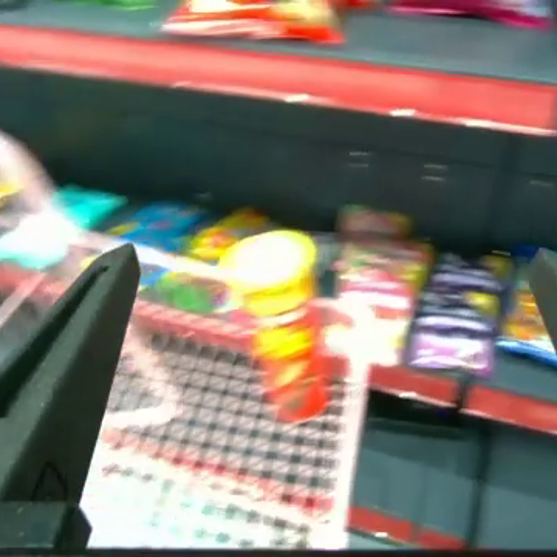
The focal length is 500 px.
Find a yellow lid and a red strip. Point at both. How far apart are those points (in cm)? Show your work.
Yellow lid: pixel (266, 262), depth ≈ 41.7 cm
Red strip: pixel (505, 105), depth ≈ 41.9 cm
Offset in the image plane ≈ 23.9 cm
Depth offset = 41.9 - 41.7 = 0.2 cm
Distance = √(offset in the image plane² + depth offset²) = √(23.9² + 0.2²) = 23.9 cm
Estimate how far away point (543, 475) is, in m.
1.004
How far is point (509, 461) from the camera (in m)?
1.025
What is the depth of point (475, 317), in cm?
75.5
